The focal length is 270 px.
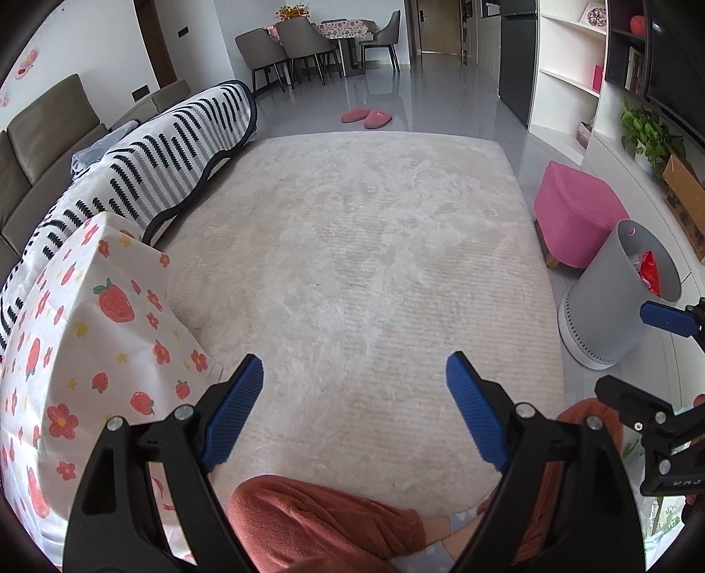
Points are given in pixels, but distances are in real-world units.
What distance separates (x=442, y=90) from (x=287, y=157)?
1650mm

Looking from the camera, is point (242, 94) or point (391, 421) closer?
point (391, 421)

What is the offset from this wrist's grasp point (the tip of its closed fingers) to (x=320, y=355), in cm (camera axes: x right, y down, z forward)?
(-7.3, 11.9, 44.3)

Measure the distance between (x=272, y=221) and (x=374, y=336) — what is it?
21.48 inches

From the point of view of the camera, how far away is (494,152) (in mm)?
1022

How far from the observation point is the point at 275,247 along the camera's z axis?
0.794 metres

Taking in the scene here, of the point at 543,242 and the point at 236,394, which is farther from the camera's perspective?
the point at 543,242

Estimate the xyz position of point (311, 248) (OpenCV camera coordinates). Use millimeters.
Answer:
(-124, -108, 772)

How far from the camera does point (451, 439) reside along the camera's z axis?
1.412 feet

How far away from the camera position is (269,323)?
0.637m

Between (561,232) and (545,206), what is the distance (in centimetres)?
12.0

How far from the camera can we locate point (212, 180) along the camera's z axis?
117.7cm

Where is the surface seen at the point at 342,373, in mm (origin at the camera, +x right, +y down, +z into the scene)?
(-25, 183, 545)

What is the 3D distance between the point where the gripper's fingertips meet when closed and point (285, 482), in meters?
0.361

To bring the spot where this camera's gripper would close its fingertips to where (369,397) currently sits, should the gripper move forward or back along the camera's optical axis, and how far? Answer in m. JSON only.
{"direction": "forward", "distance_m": 0.375}

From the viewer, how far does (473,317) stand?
57.9 cm

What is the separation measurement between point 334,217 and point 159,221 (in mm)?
695

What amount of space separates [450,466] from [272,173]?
1.221 m

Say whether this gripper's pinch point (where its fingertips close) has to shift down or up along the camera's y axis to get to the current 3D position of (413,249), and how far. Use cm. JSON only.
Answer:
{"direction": "up", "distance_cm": 13.4}

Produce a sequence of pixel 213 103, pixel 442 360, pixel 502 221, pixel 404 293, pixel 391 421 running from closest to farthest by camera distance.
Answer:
pixel 391 421, pixel 442 360, pixel 404 293, pixel 502 221, pixel 213 103

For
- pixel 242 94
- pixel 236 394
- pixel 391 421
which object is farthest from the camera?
pixel 242 94

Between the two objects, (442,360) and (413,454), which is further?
(442,360)

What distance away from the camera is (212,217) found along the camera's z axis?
96.3 centimetres

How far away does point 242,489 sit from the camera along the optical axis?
29.7 centimetres

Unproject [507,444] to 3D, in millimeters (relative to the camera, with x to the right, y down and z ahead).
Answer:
(45, 47, 60)

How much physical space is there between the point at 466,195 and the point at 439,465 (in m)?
0.816

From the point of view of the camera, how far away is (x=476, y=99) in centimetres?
162.0
